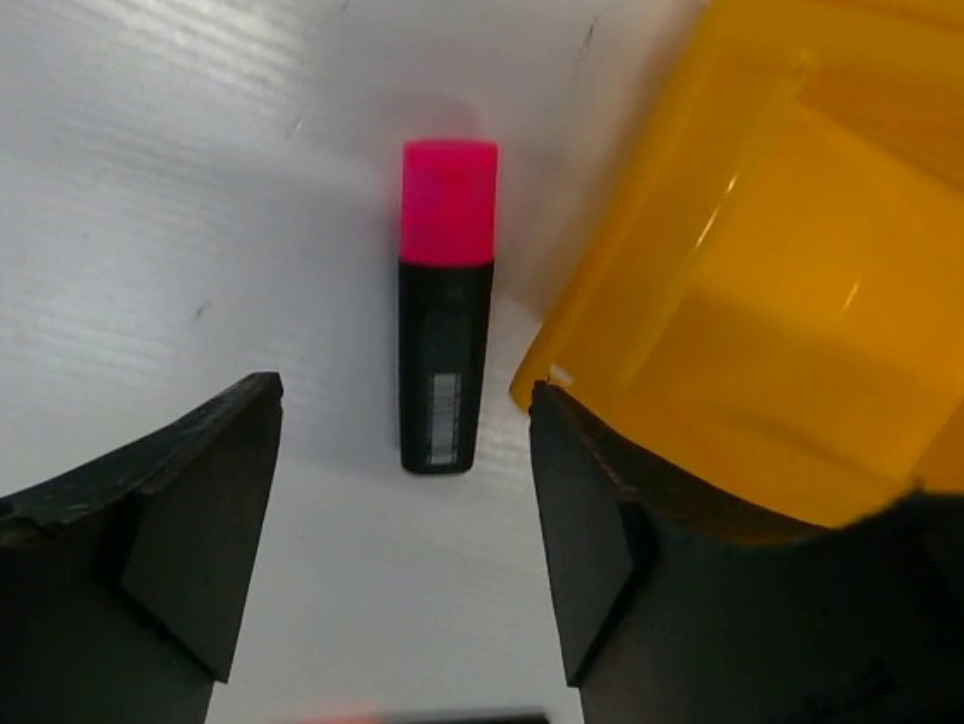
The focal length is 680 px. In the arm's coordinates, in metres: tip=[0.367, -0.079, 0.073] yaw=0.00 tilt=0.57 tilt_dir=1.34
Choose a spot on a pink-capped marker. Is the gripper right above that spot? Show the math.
Pink-capped marker: at (450, 177)
Going straight down, the gripper lands at: (380, 307)
Error right in the image ≈ 0.017 m
Error up in the image ≈ 0.041 m
Image right, in the arm's axes = (cos(yaw), sin(yaw)) = (cos(0.00), sin(0.00)) = (1.000, 0.000)
Image up, in the arm's axes = (-sin(yaw), cos(yaw)) = (0.000, 1.000)
Move = error right * image right + error up * image up = 0.017 * (1.000, 0.000) + 0.041 * (0.000, 1.000) = (0.017, 0.041) m
Target = tip + move = (0.367, -0.079) + (0.017, 0.041) = (0.384, -0.038) m
Length of the move = sqrt(0.017^2 + 0.041^2) = 0.044 m
Lined up (within 0.02 m)? 0.044 >= 0.02, so no
